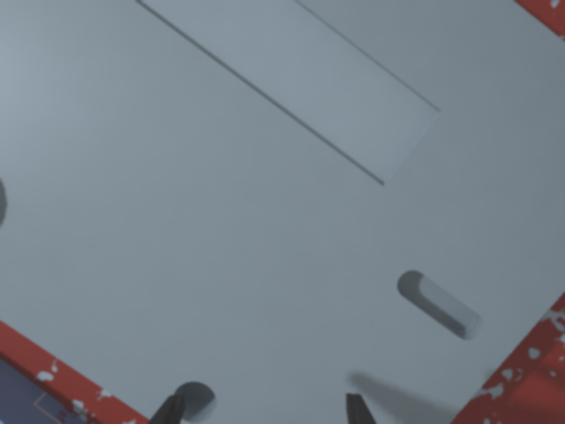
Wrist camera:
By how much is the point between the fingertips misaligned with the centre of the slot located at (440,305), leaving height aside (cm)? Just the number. 5.8
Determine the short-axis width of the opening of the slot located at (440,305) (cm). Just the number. 1.0
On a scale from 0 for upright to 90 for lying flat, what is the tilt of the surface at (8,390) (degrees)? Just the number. 0
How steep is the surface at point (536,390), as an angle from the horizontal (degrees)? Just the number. 0
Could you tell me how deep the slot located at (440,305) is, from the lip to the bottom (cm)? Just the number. 0.9
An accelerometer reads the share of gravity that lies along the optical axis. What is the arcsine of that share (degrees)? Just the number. 81
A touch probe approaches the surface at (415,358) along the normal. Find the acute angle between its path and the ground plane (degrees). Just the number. 90
